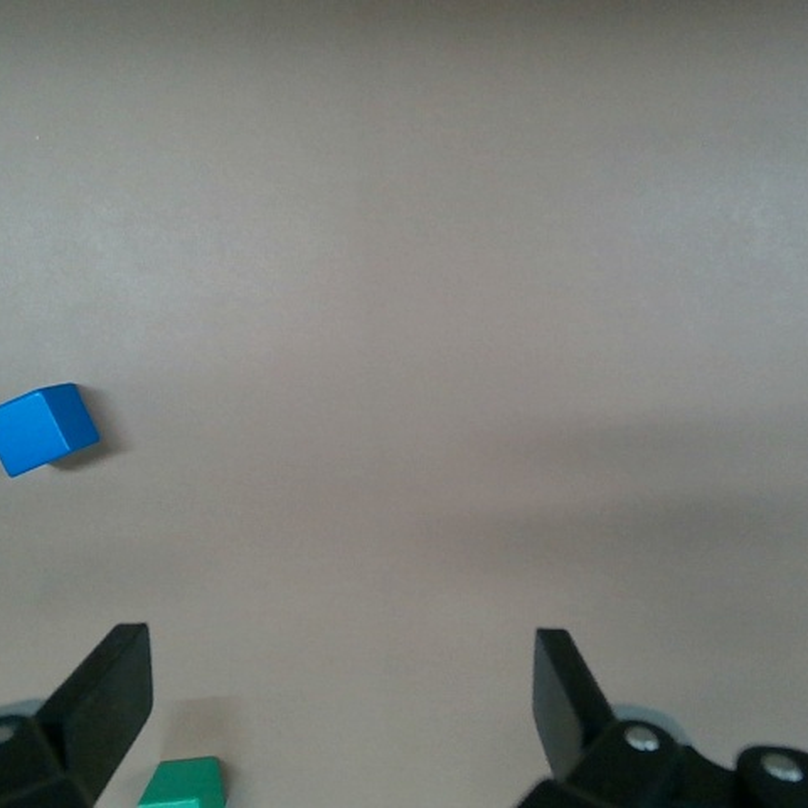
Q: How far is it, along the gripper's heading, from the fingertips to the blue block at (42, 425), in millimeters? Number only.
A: 291
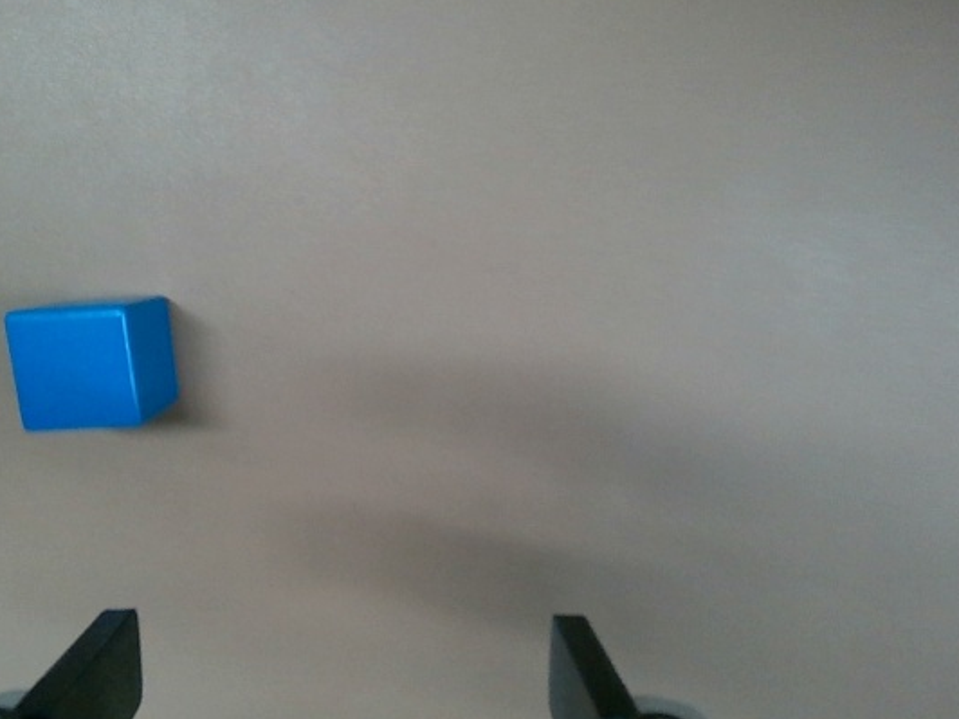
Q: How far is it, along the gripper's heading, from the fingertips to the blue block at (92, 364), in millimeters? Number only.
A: 113
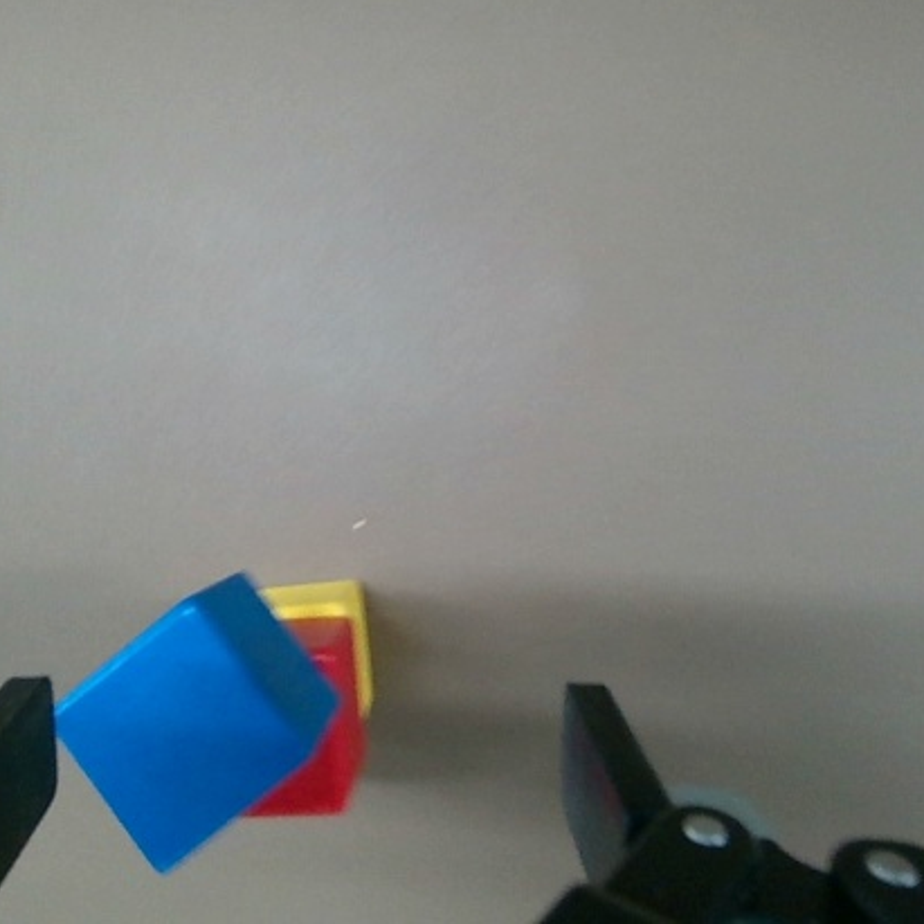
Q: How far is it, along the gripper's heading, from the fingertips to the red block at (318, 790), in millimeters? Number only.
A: 72
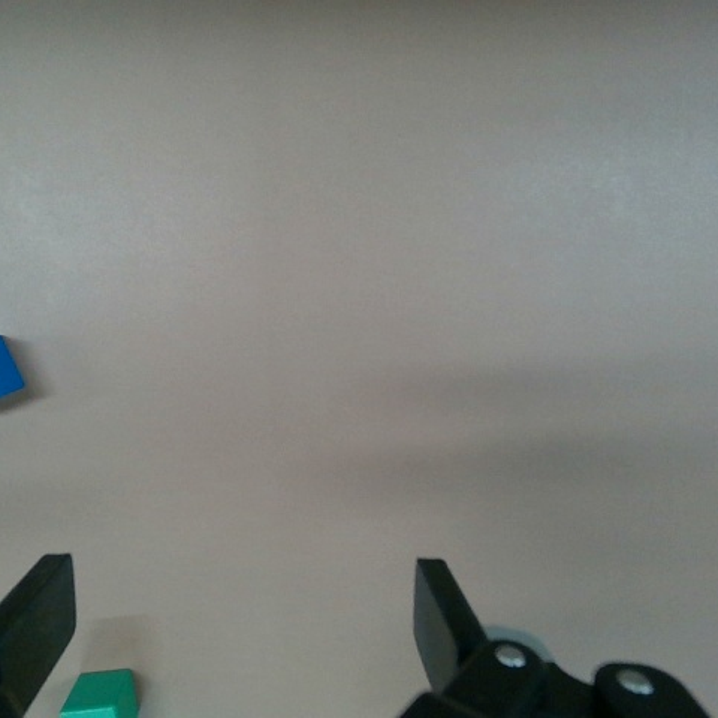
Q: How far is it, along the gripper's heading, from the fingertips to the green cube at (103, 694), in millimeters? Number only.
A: 315
